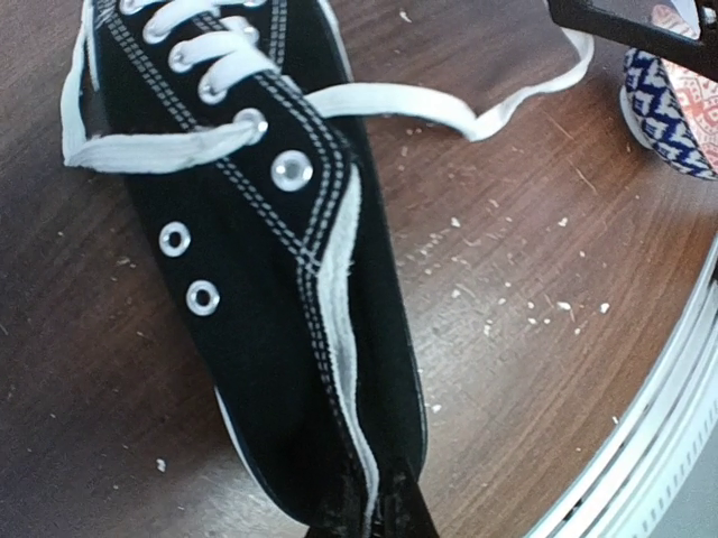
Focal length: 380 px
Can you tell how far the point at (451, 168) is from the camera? 152 mm
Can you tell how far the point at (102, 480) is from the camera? 107 mm
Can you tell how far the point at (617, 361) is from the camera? 179 mm
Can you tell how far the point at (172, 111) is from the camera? 84 mm
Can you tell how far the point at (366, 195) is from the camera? 111 mm
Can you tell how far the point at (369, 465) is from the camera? 84 mm
